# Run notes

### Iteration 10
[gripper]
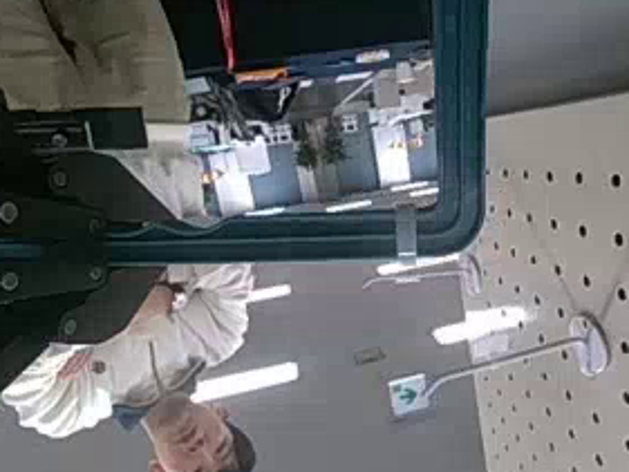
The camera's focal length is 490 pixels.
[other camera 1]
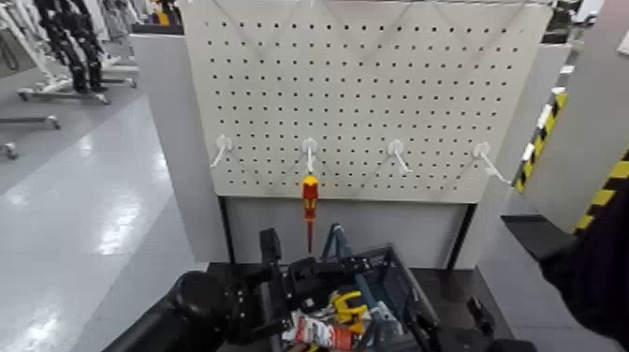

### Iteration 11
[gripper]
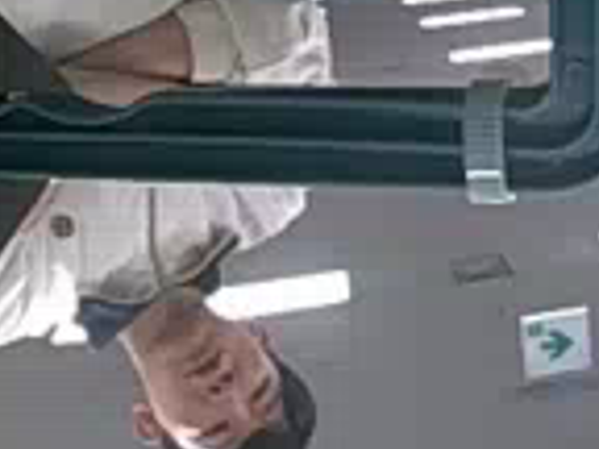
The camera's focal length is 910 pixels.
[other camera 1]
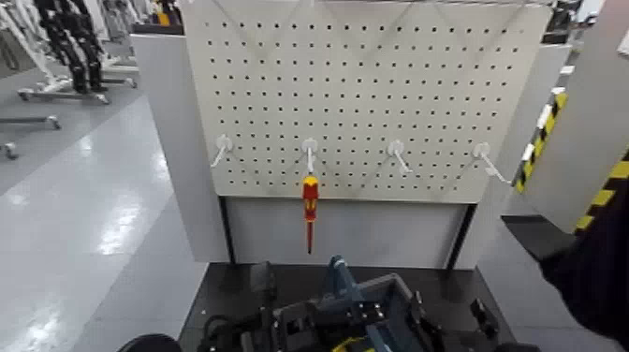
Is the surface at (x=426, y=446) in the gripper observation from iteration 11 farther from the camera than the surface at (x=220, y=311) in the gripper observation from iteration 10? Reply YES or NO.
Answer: YES.
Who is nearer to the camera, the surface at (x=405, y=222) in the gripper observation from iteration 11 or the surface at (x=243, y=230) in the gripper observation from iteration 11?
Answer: The surface at (x=243, y=230) in the gripper observation from iteration 11.
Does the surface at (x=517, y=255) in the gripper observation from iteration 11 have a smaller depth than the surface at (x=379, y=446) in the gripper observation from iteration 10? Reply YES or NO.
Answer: NO.
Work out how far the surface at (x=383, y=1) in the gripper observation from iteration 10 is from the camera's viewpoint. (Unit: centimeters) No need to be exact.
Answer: 152 centimetres.
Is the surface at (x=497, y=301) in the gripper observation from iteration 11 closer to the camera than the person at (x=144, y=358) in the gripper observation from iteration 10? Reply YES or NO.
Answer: NO.
